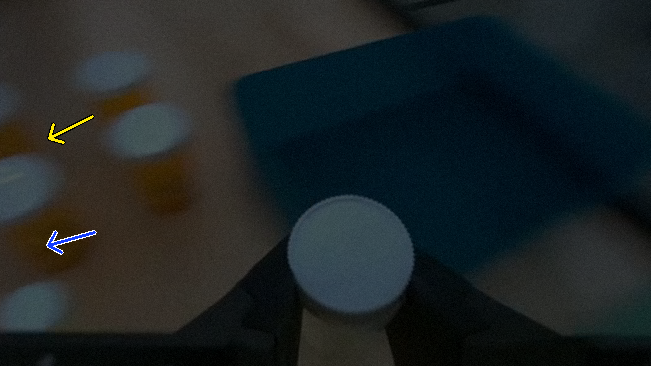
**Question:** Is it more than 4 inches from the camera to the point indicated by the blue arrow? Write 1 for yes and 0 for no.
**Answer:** 1

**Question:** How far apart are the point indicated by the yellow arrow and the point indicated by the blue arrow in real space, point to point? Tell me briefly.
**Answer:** About 5.2 inches, straight-line.

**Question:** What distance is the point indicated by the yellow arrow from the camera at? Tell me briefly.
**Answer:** Maybe 12.2 inches.

